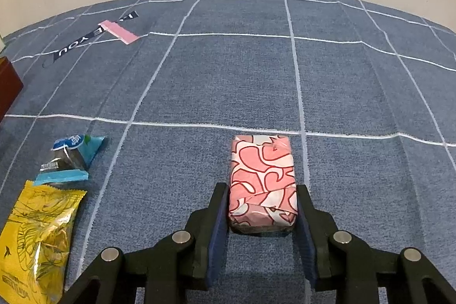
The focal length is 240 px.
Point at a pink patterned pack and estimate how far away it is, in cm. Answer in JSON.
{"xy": [263, 199], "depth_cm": 10.5}
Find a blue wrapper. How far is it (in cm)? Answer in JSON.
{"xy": [73, 153], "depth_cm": 11.9}
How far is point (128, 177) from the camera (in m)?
0.13
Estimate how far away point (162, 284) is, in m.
0.05
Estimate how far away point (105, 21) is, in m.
0.29
